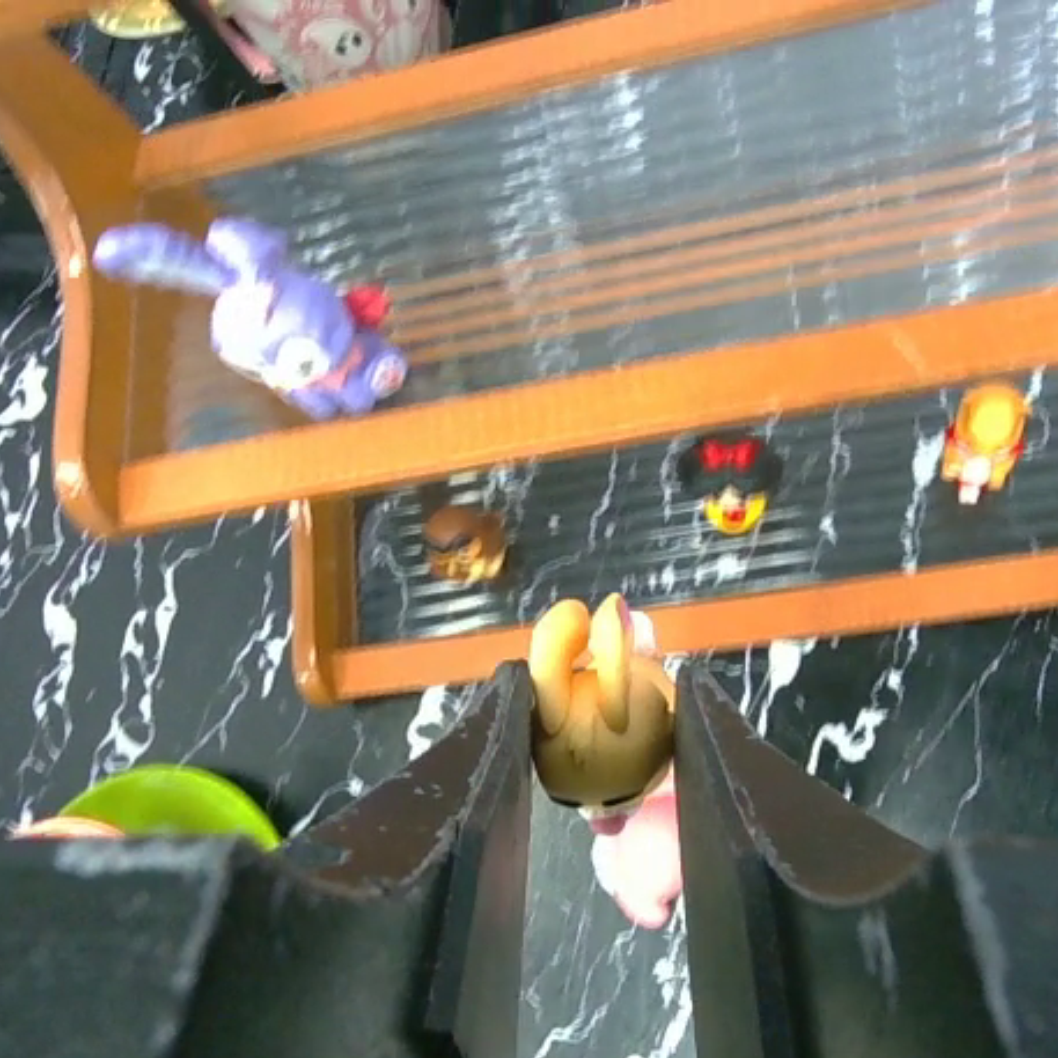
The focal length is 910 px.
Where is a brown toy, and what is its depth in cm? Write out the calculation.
Location: (464, 542)
Opposite edges: (465, 508), (465, 582)
Size in pixels = 582 - 508 = 74 px
Real size ≈ 3.1 cm
Depth = focal length · real size / size in pixels = 910 · 3.1 / 74 = 38.1 cm
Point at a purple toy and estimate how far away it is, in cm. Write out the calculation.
Location: (285, 329)
Opposite edges: (222, 358), (285, 253)
Size in pixels = √((285 - 222)² + (358 - 253)²) = 122 px
Real size ≈ 3.3 cm
Depth = focal length · real size / size in pixels = 910 · 3.3 / 122 = 24.6 cm
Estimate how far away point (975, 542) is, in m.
0.38
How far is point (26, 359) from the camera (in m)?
0.51
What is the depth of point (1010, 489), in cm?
37.8
